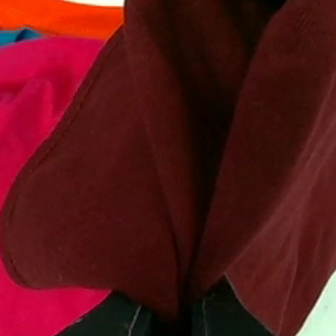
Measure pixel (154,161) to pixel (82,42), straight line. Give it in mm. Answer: 268 mm
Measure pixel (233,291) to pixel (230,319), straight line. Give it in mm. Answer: 16 mm
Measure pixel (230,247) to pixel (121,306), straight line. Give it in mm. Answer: 25 mm
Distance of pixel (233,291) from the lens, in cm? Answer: 11.2 cm
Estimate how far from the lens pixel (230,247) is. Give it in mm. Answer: 116 mm
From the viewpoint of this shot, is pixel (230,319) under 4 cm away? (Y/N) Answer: N
